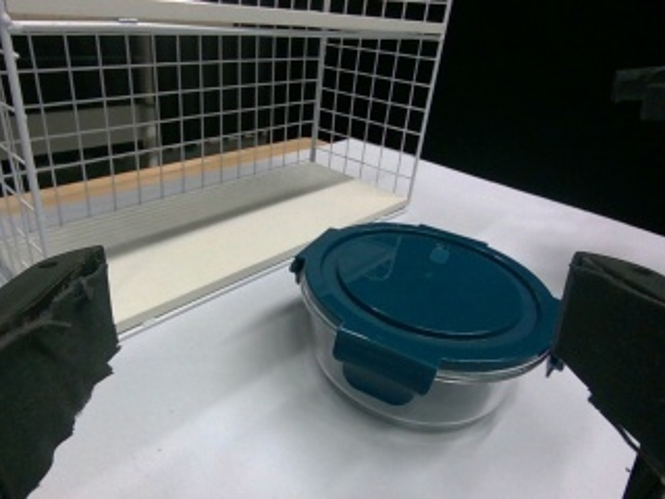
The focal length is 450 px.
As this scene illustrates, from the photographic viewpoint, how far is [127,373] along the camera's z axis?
263 mm

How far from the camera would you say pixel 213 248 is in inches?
14.94

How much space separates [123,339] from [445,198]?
1.425ft

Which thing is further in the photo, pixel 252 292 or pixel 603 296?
pixel 252 292

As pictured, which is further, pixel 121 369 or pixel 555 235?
pixel 555 235

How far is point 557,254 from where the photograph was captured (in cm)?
48.6

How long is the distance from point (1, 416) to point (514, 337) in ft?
0.76

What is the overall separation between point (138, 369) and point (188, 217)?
0.19m

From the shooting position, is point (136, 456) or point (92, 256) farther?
point (136, 456)

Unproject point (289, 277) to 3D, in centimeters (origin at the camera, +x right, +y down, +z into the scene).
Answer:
(-3.7, 2.4, 38.3)

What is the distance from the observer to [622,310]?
8.0 centimetres

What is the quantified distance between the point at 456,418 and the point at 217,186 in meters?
0.35

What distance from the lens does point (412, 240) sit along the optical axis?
1.046ft

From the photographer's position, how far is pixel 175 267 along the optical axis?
34.8 centimetres

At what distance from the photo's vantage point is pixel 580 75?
811 millimetres

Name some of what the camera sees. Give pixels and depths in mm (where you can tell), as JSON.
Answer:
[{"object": "rack", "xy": [163, 156]}, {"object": "container", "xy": [427, 302], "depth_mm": 253}]

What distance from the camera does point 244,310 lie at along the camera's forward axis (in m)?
0.33

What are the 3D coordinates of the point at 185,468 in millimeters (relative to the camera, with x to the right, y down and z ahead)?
(-73, 108, 216)
